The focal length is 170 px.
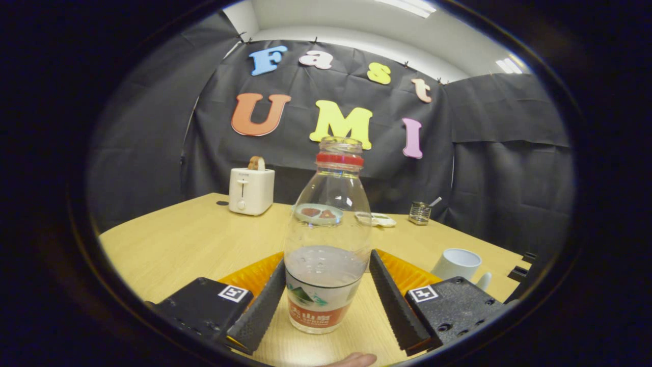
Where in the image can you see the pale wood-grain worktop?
(178, 244)

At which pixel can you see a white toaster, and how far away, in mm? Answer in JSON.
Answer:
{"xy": [251, 190], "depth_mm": 474}

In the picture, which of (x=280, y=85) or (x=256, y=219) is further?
(x=280, y=85)

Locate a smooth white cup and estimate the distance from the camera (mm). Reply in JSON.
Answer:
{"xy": [457, 265], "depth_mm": 155}

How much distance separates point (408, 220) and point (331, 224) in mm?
715

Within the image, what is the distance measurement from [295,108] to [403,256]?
893mm

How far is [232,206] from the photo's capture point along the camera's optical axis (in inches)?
18.37

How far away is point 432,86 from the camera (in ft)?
3.27

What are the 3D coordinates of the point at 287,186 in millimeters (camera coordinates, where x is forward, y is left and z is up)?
(785, 206, 21)

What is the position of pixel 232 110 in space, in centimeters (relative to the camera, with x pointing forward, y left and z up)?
(69.8, 53.6, 50.2)

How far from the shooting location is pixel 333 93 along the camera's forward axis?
0.83 m

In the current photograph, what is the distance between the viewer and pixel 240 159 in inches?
28.59

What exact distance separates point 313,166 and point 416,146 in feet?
2.27

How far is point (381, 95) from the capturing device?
0.90 meters

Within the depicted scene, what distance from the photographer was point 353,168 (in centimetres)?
10.7

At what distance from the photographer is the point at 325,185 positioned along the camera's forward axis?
10.5 centimetres

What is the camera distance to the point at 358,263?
0.10 m

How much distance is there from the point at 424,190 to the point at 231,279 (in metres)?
1.14

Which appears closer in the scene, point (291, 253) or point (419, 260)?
point (291, 253)

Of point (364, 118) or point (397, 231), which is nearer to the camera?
point (397, 231)

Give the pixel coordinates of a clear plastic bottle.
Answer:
(327, 239)
